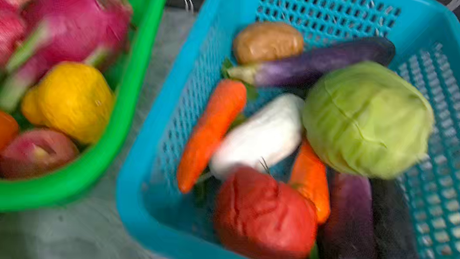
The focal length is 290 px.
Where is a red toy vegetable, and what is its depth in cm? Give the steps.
Pixel: (263, 218)
Edges: (217, 198), (315, 240)
Apparent span = √((315 − 217)² + (240 − 198)²) = 107 px
Actual span ≈ 7.2 cm
Depth = focal length × actual span / apparent span = 290 × 7.2 / 107 = 19.5 cm
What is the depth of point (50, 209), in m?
0.252
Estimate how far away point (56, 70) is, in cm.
25.1
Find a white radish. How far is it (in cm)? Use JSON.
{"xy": [258, 136], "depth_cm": 25.4}
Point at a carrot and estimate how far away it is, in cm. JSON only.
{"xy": [208, 134], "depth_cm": 24.5}
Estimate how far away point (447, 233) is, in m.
0.233
